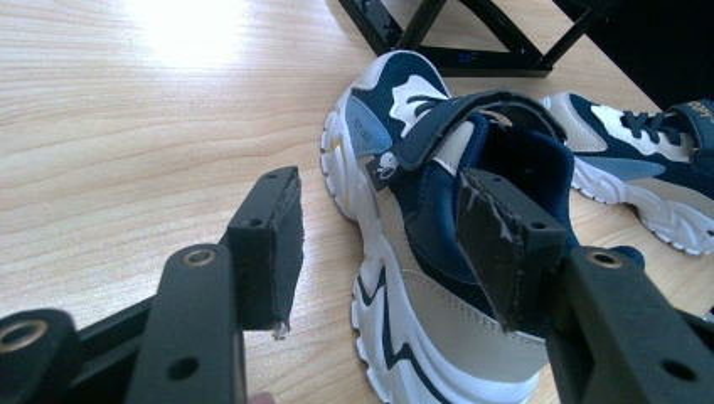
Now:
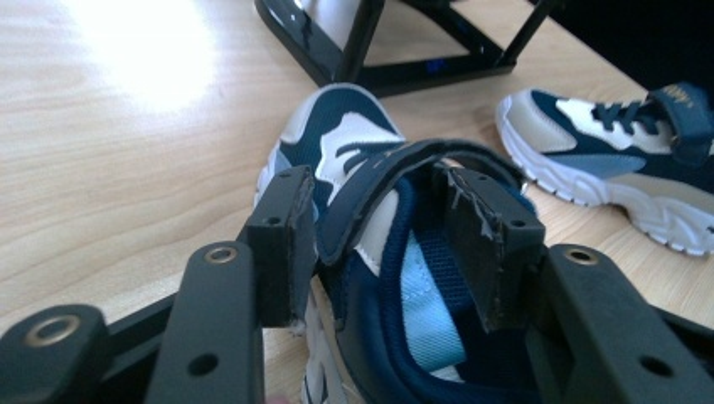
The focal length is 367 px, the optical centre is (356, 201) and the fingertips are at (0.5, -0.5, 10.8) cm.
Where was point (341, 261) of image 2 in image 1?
[421, 167]
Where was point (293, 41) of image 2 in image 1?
[359, 11]
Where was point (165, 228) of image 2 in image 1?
[249, 144]
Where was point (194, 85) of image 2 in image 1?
[273, 34]
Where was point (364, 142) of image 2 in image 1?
[430, 96]
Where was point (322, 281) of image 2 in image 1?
[392, 192]
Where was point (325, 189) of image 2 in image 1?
[399, 125]
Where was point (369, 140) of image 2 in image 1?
[434, 96]
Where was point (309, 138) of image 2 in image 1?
[381, 88]
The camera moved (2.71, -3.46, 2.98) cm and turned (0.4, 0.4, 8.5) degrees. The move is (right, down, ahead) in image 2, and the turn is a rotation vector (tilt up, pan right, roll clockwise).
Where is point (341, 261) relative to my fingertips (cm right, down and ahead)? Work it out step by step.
Same point in image 1: (421, 167)
Lens distortion: small
Corrected for the turn = (421, 167) rotated by (-0.4, -0.4, -8.5) degrees = (413, 161)
Shift in y = 161 - 261 = -100 px
Pixels from centre = 161 - 201 = -40 px
Depth = (focal length · move down - pixels from centre · move ahead) / shift = (367 · (-3.46) - (-40) · 2.98) / (-100) = (-1269.82 - (-119.2)) / (-100) = -1150.62 / (-100) = 11.5 cm
Right of the camera = (x - centre x) · depth / focal length = (341 - 356) · 11.5 / 367 = -0.5 cm
Down from the camera = (y - centre y) · depth / focal length = (261 - 201) · 11.5 / 367 = 1.9 cm
Offset = (right, down, depth) - fingertips = (-0.5, 1.9, 11.5) - (0.5, -0.5, 10.8) = (-1.0, 2.4, 0.7) cm
Is that point where the fingertips would close? no
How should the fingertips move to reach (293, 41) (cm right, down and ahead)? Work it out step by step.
Same point in image 1: (359, 11)
Lens distortion: small
Corrected for the turn = (359, 11) rotated by (-0.4, -0.4, -8.5) degrees = (329, 16)
Shift in x = 329 - 293 = 36 px
Pixels from centre = 329 - 356 = -27 px
Depth = (focal length · move right - pixels from centre · move ahead) / shift = (367 · 2.71 - (-27) · 2.98) / 36 = (994.57 - (-80.46)) / 36 = 1075.03 / 36 = 29.9 cm
Right of the camera = (x - centre x) · depth / focal length = (293 - 356) · 29.9 / 367 = -5.1 cm
Down from the camera = (y - centre y) · depth / focal length = (41 - 201) · 29.9 / 367 = -13.0 cm
Offset = (right, down, depth) - fingertips = (-5.1, -13.0, 29.9) - (0.5, -0.5, 10.8) = (-5.6, -12.5, 19.1) cm
Is that point where the fingertips would close? no
